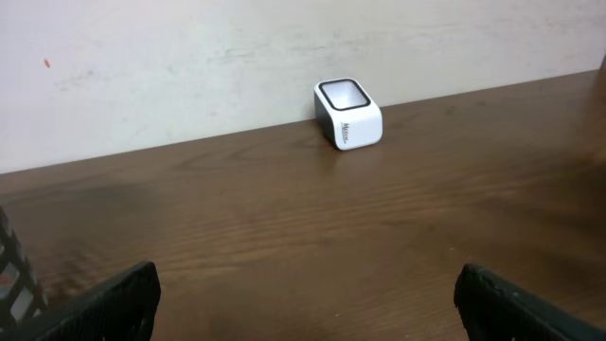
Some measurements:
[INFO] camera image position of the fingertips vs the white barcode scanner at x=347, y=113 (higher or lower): Lower
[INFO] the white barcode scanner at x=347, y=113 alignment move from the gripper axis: Right by 7 cm, then down by 6 cm
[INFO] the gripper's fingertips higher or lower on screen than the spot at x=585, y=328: Higher
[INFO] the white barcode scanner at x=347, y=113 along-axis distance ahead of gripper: 42 cm
